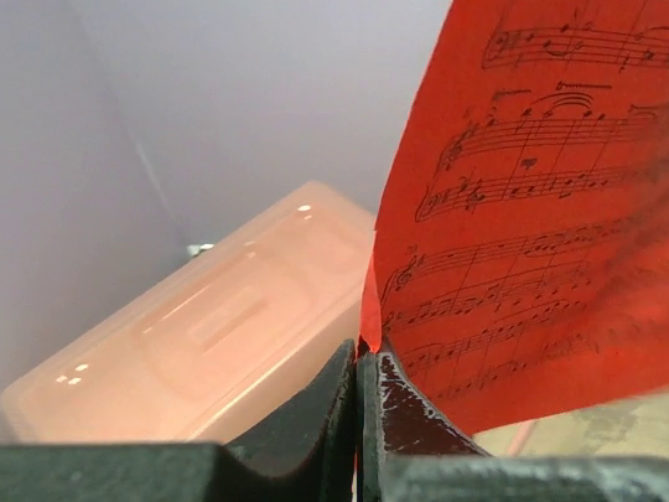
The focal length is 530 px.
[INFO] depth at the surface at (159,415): 484 millimeters
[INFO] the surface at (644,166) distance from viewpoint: 177 millimeters
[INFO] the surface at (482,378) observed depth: 188 millimeters
